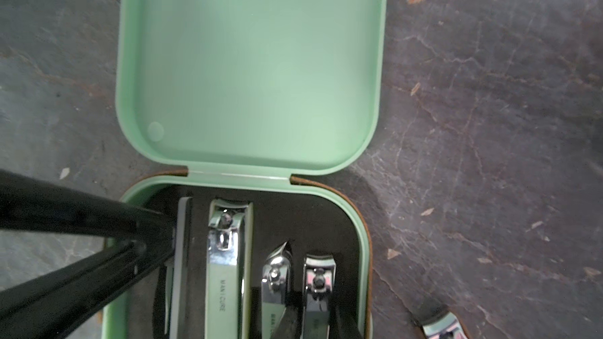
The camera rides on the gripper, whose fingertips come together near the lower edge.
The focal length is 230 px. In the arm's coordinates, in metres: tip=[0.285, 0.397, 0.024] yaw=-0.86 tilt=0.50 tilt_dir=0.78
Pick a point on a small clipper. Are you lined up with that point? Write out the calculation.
Small clipper: at (316, 279)
Spot straight below the gripper: (319, 323)
Offset right in the picture ≈ -0.001 m
Offset up in the picture ≈ 0.018 m
Picture right, in the arm's axes = (cos(yaw), sin(yaw)) = (cos(-0.86), sin(-0.86)) = (0.652, -0.758)
Picture up, in the arm's axes = (-sin(yaw), cos(yaw)) = (0.758, 0.652)
Move = offset right × picture right + offset up × picture up = -0.001 × (0.652, -0.758) + 0.018 × (0.758, 0.652) = (0.013, 0.012) m
Target = tip + move = (0.285, 0.397) + (0.013, 0.012) = (0.298, 0.409) m
Length of the move = √(0.013² + 0.012²) = 0.018 m
Lined up (within 0.02 m)? 0.018 < 0.02, so yes
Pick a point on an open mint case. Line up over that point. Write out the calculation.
Open mint case: at (244, 87)
Spot straight below the gripper: (319, 323)
Offset right in the picture ≈ -0.036 m
Offset up in the picture ≈ 0.099 m
Picture right, in the arm's axes = (cos(yaw), sin(yaw)) = (cos(-0.86), sin(-0.86)) = (0.652, -0.758)
Picture up, in the arm's axes = (-sin(yaw), cos(yaw)) = (0.758, 0.652)
Move = offset right × picture right + offset up × picture up = -0.036 × (0.652, -0.758) + 0.099 × (0.758, 0.652) = (0.052, 0.092) m
Target = tip + move = (0.285, 0.397) + (0.052, 0.092) = (0.337, 0.489) m
Length of the move = √(0.052² + 0.092²) = 0.106 m
Lined up to begin with (within 0.02 m)? 0.106 ≥ 0.02, so no
